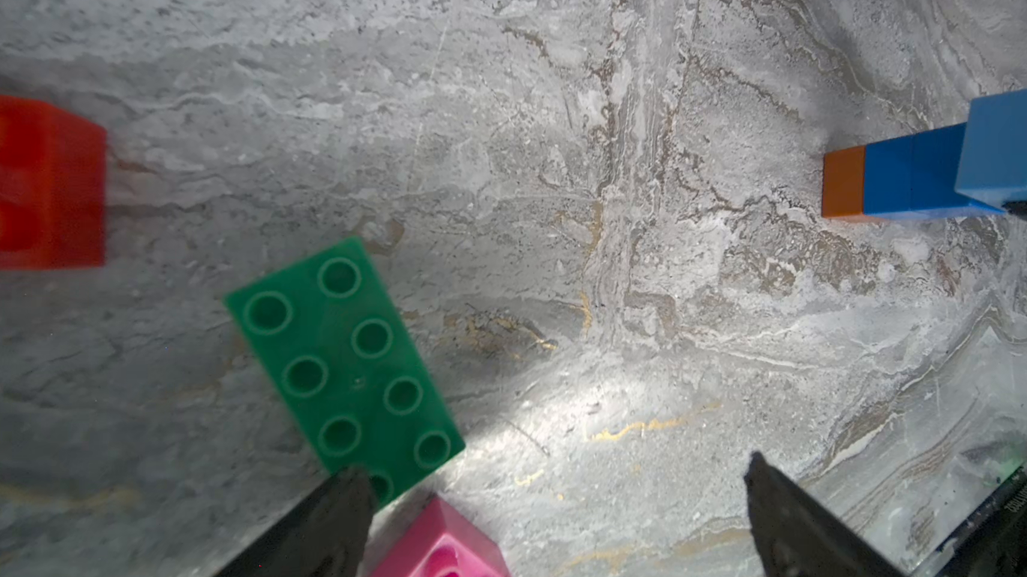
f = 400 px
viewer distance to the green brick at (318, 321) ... 4 in
